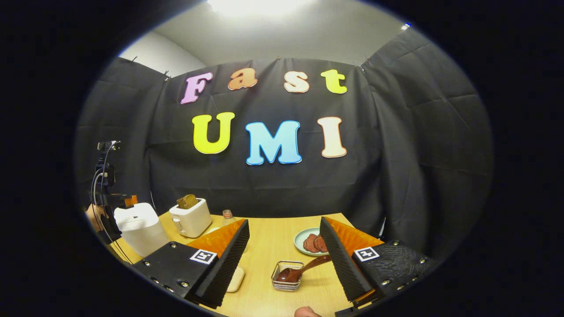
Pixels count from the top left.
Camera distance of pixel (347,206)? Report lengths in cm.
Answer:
approximately 80.2 centimeters
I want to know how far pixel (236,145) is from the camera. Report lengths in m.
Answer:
approximately 0.891 meters
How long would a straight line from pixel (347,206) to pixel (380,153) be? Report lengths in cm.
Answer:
approximately 43.2 centimeters
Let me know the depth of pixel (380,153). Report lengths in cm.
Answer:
approximately 73.8 centimeters
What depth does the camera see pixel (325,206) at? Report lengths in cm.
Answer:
approximately 82.5 centimeters
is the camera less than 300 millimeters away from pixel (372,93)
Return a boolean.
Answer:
false
